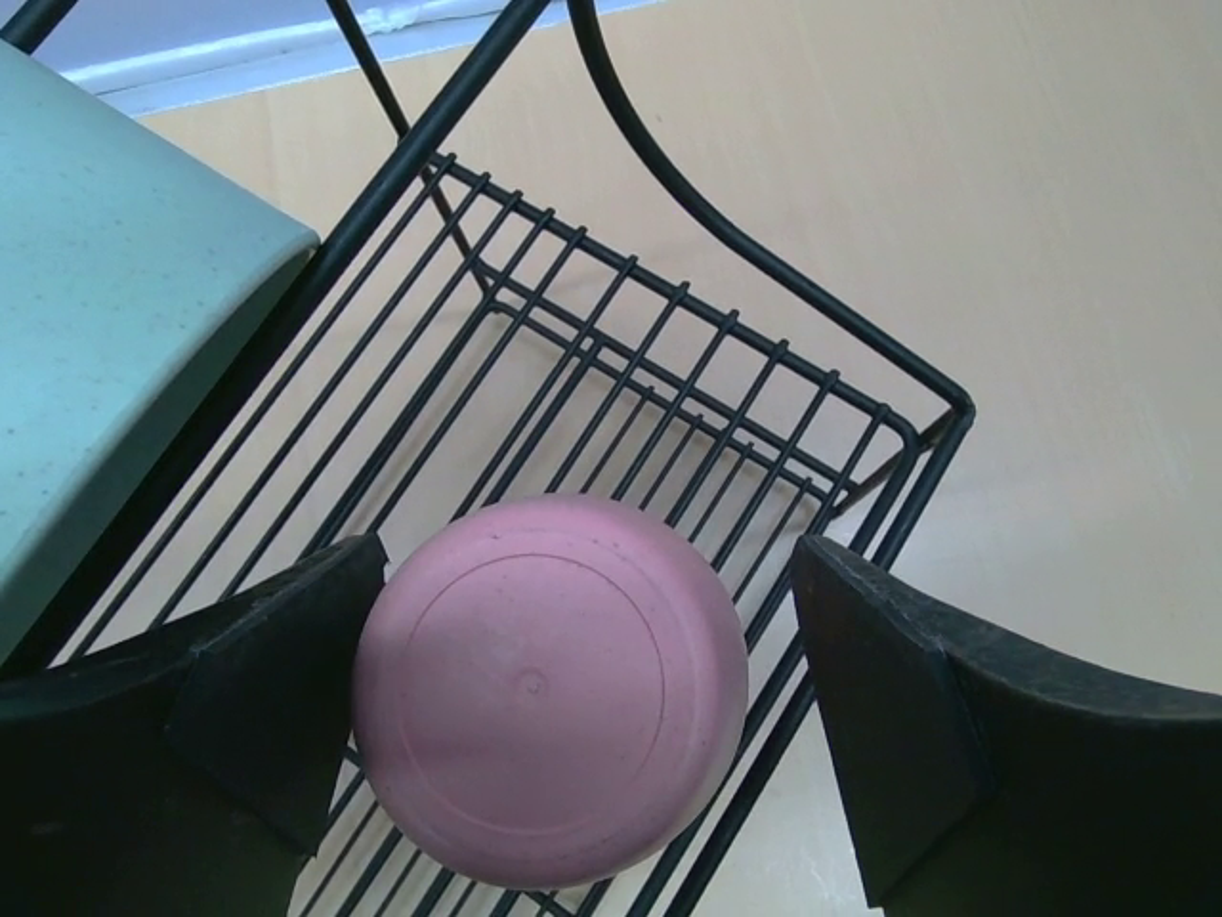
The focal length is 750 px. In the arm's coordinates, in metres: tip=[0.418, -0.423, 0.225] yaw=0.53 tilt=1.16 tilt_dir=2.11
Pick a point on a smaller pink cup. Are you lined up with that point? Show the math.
Smaller pink cup: at (548, 686)
Where the gripper would land if lowered vertically: (587, 550)
Error right in the picture ≈ -0.003 m
Error up in the picture ≈ -0.026 m
Picture right, in the arm's axes = (cos(yaw), sin(yaw)) = (cos(0.53), sin(0.53)) = (0.863, 0.506)
Picture up, in the arm's axes = (-sin(yaw), cos(yaw)) = (-0.506, 0.863)
Move = error right × picture right + error up × picture up = -0.003 × (0.863, 0.506) + (-0.026) × (-0.506, 0.863) = (0.011, -0.024) m
Goal = tip + move = (0.418, -0.423) + (0.011, -0.024) = (0.429, -0.447) m
Length of the move = √(0.011² + (-0.024)²) = 0.026 m
Lined up (within 0.02 m)? 0.026 ≥ 0.02, so no
